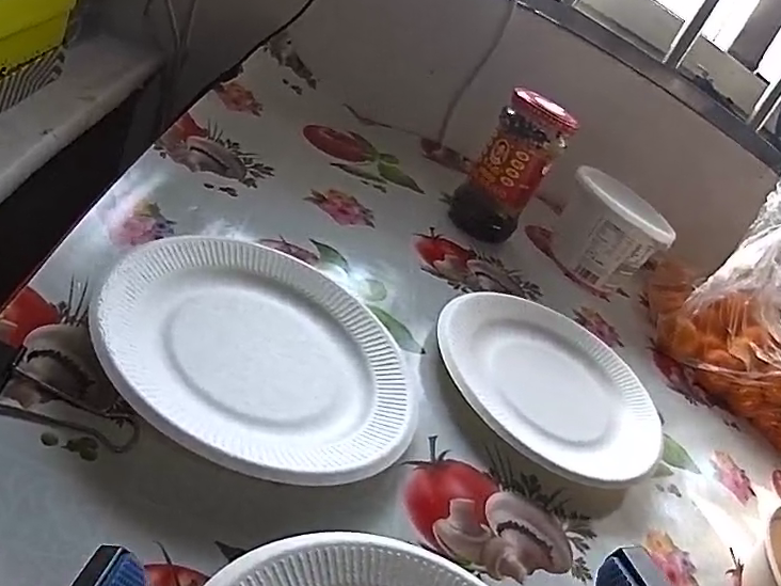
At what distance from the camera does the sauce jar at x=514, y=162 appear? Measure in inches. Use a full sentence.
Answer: Seen from the camera, the sauce jar at x=514, y=162 lies at a depth of 21.0 in.
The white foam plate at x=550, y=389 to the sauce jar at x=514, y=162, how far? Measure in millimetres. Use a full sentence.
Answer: As the crow flies, the white foam plate at x=550, y=389 to the sauce jar at x=514, y=162 is 216 mm.
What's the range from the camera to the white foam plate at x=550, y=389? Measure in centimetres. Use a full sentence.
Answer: The z-distance from the camera to the white foam plate at x=550, y=389 is 43.8 cm.
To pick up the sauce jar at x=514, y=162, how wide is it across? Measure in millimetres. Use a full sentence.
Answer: Measured across, the sauce jar at x=514, y=162 comes to 59 mm.
